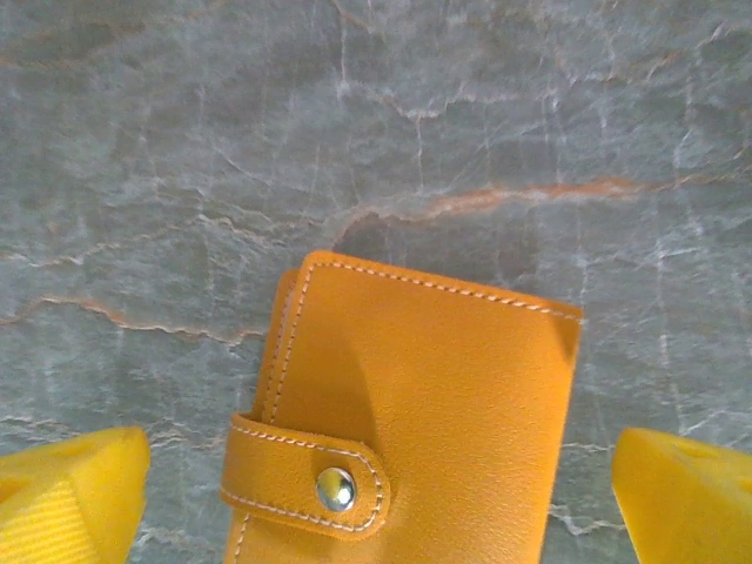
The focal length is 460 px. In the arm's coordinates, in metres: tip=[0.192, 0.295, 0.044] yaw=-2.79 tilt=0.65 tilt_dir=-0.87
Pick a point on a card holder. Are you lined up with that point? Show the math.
Card holder: pixel (411, 411)
Spot straight below the gripper: (396, 439)
Gap right in the image ~ 0.003 m
Gap up in the image ~ 0.006 m
Image right, in the arm's axes = (cos(yaw), sin(yaw)) = (cos(-2.79), sin(-2.79)) = (-0.939, -0.344)
Image up, in the arm's axes = (-sin(yaw), cos(yaw)) = (0.344, -0.939)
Move = gap right * image right + gap up * image up = 0.003 * (-0.939, -0.344) + 0.006 * (0.344, -0.939) = (-0.001, -0.007) m
Target = tip + move = (0.192, 0.295) + (-0.001, -0.007) = (0.191, 0.288) m
Length of the move = sqrt((-0.001)**2 + (-0.007)**2) = 0.007 m
Lined up (within 0.02 m)? 0.007 < 0.02, so yes
